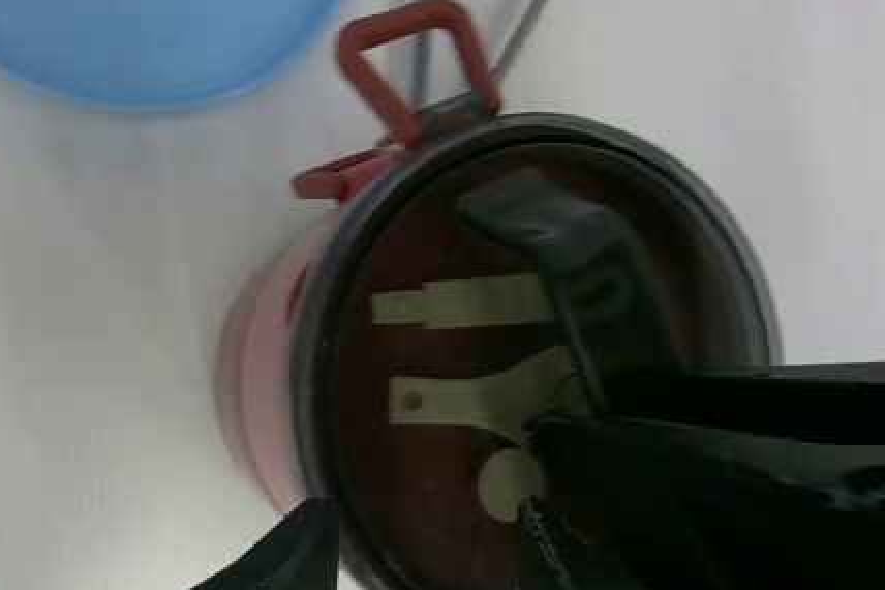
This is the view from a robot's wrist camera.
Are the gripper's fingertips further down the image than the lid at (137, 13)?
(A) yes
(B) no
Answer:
A
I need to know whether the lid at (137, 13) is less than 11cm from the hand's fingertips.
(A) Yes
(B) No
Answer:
B
